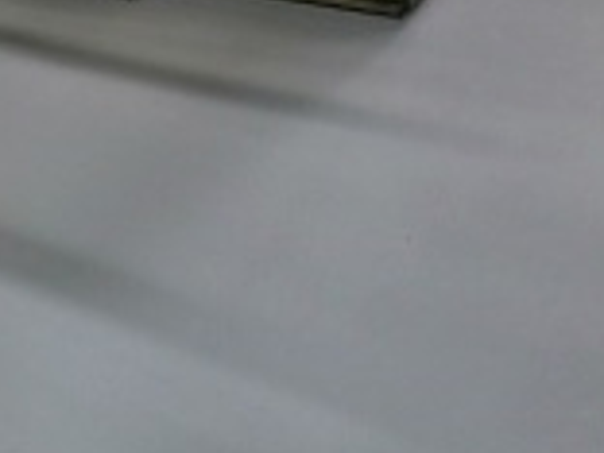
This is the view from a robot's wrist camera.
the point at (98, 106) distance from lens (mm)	226
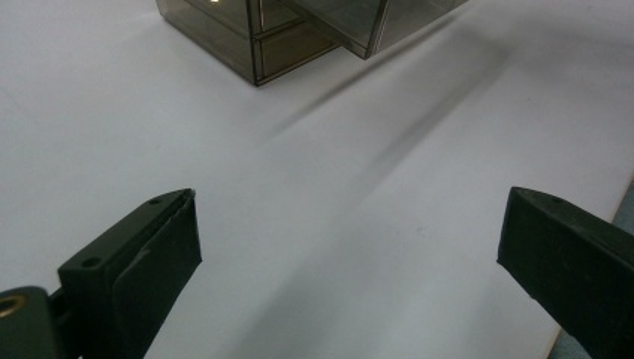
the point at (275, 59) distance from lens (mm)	230
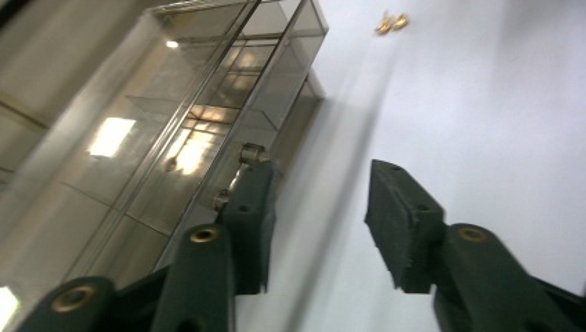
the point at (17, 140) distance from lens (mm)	1039
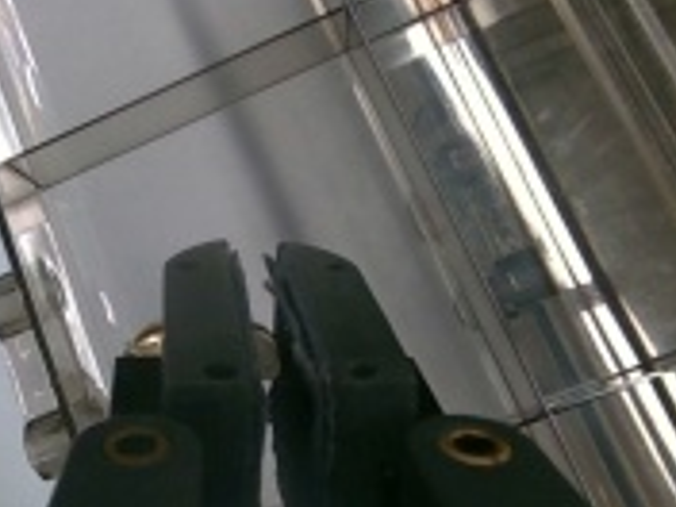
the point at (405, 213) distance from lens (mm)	222
